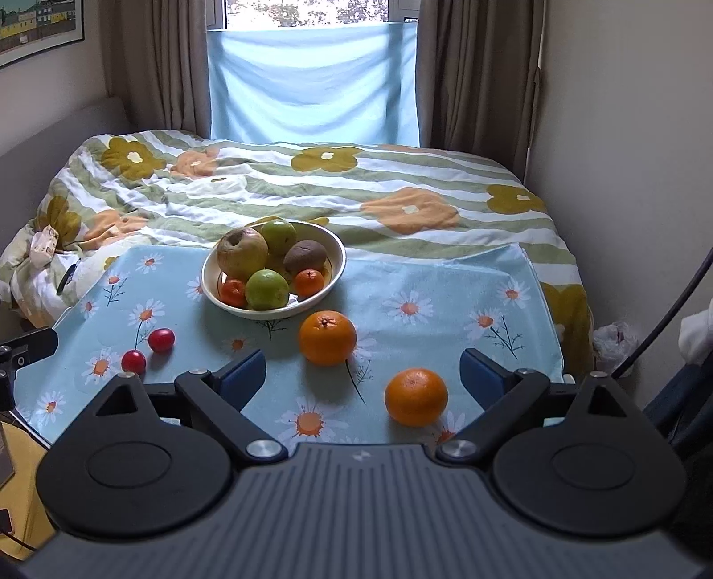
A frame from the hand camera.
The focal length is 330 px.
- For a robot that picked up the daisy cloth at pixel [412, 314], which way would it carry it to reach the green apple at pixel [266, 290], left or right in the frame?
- Left
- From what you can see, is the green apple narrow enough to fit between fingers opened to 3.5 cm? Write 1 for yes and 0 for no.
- 0
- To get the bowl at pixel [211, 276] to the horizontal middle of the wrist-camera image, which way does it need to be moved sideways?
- Right
